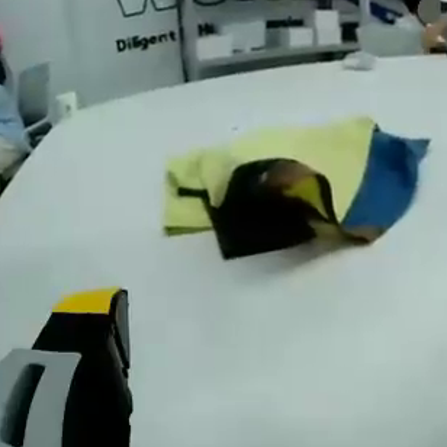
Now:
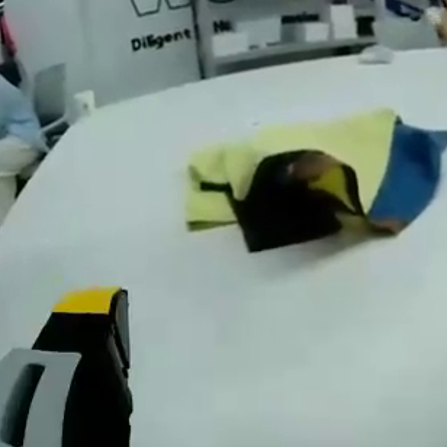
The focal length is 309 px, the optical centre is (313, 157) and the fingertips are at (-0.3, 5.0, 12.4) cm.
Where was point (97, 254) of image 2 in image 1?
[79, 257]
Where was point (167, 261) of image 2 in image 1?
[148, 266]
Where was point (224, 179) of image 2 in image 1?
[200, 185]
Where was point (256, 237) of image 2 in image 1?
[230, 244]
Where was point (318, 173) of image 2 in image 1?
[290, 182]
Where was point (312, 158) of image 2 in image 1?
[285, 166]
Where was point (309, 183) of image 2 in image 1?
[284, 191]
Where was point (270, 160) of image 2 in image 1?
[244, 168]
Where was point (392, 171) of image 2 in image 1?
[369, 179]
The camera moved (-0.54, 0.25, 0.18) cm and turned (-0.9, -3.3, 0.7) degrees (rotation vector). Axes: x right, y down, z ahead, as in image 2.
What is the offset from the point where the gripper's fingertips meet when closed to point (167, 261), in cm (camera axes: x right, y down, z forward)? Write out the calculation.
In image 1: (148, 266)
Lens distortion: too large to triangulate
Depth by eye ≈ 24.5 cm
Right of the camera ≈ -13.2 cm
Down from the camera ≈ 9.4 cm
Offset = (right, down, depth) - fingertips = (-13.2, 9.4, 24.5) - (-0.3, 5.0, 12.4) = (-12.9, 4.4, 12.1) cm
Between the fingers? no
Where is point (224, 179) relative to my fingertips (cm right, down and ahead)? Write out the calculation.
In image 1: (200, 185)
Lens distortion: small
Without the rotation = (200, 185) rotated by (0.9, 3.3, -0.7) degrees = (220, 181)
Shift in x = 220 - 224 = -4 px, too small to triangulate
Depth by eye ≈ 35.6 cm
Right of the camera ≈ -10.7 cm
Down from the camera ≈ 2.6 cm
Offset = (right, down, depth) - fingertips = (-10.7, 2.6, 35.6) - (-0.3, 5.0, 12.4) = (-10.4, -2.4, 23.2) cm
Between the fingers? no
